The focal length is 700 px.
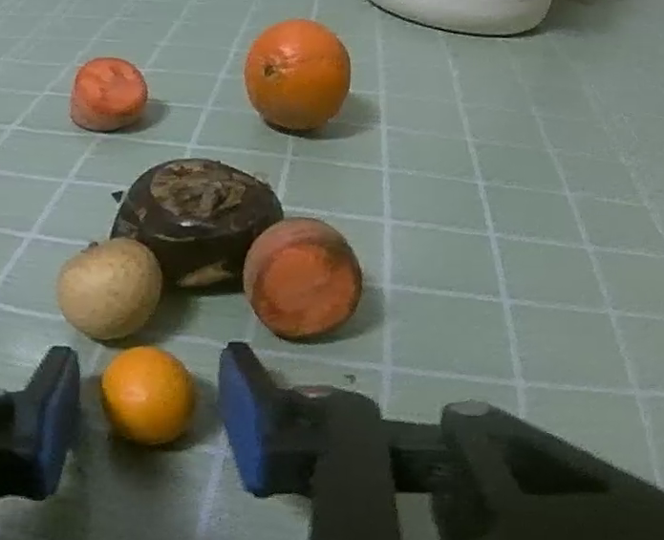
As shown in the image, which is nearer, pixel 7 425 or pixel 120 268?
pixel 7 425

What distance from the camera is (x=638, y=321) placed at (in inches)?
8.37

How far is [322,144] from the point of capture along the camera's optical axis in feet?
0.903

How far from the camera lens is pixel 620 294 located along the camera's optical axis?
0.223 meters

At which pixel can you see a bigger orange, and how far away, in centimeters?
(297, 73), 25.5 centimeters

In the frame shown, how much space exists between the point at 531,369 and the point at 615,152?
0.508ft

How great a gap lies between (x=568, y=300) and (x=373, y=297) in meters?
0.064

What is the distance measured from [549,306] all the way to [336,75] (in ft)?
0.381

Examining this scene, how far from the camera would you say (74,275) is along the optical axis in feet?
0.549

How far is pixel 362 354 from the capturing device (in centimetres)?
18.9

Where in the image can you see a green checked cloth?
[598,264]

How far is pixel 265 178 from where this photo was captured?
0.825ft

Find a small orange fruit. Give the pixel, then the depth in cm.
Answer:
(146, 393), 14.7 cm

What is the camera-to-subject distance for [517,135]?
0.994 ft

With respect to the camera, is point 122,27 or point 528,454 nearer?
point 528,454

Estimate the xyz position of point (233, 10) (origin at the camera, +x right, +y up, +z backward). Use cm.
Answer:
(-5.4, 15.1, -39.4)

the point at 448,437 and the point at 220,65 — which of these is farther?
the point at 220,65

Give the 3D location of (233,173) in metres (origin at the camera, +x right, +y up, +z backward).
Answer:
(-0.028, 0.028, -0.200)

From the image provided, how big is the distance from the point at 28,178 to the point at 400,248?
132mm

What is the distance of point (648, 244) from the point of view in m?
0.247

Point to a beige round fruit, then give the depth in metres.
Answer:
(111,288), 0.166 metres
